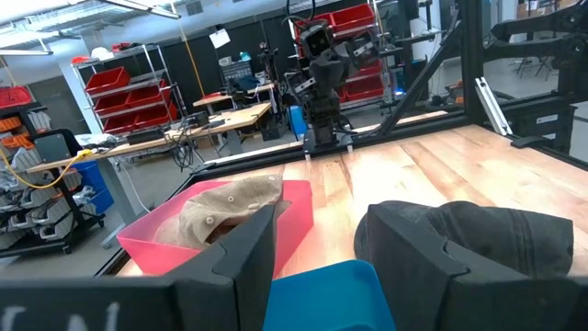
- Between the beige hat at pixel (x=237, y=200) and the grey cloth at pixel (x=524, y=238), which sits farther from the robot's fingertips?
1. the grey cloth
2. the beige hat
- 2
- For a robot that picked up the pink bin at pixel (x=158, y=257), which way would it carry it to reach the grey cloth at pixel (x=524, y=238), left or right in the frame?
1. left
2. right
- 2
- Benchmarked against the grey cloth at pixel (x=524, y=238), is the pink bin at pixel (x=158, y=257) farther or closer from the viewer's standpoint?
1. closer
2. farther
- 2
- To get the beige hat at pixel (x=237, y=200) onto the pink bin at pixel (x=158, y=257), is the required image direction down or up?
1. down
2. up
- 1
